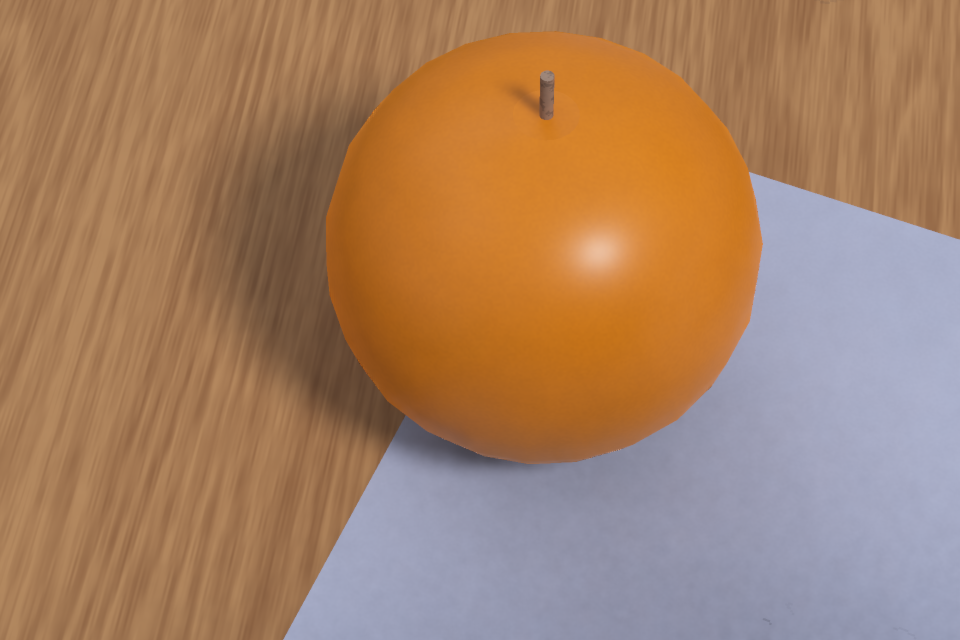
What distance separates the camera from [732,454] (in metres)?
0.450

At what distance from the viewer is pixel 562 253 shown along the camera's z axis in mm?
392

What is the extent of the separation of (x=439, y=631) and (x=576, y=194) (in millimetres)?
90

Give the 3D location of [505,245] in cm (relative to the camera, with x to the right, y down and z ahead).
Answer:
(0.4, -1.3, 39.3)

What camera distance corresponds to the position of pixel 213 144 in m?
0.499

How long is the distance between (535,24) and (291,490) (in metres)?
0.135

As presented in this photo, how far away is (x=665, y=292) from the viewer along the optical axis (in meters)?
0.398

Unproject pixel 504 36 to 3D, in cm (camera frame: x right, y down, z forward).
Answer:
(0.5, -5.3, 42.6)

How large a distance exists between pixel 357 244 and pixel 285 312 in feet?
0.216

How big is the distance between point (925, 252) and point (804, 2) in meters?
0.076

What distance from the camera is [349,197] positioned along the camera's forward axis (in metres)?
0.414

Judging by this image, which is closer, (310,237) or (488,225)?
(488,225)

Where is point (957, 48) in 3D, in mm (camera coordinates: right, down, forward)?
(108, -62, 514)

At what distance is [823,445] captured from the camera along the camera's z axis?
0.451m

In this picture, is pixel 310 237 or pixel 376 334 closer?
pixel 376 334

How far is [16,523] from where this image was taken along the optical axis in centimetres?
44.2

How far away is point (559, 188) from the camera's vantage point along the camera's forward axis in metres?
0.394

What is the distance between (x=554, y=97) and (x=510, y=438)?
6.2cm

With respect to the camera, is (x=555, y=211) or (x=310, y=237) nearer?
(x=555, y=211)

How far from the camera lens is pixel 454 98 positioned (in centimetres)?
40.7

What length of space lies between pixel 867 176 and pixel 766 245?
0.030 meters
